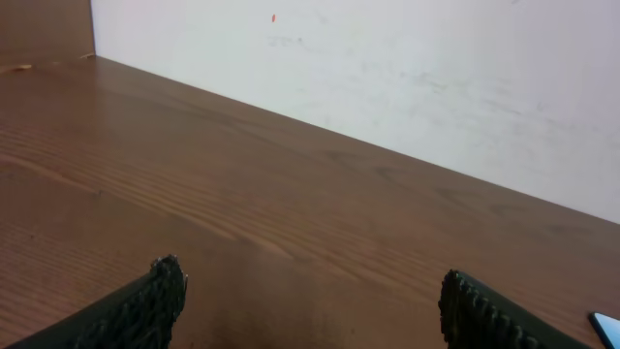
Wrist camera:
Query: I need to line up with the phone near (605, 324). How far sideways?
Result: right by 33 centimeters
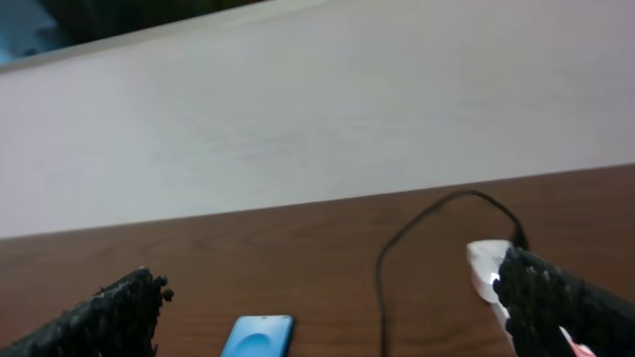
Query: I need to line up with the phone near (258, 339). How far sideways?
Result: left by 7 centimeters
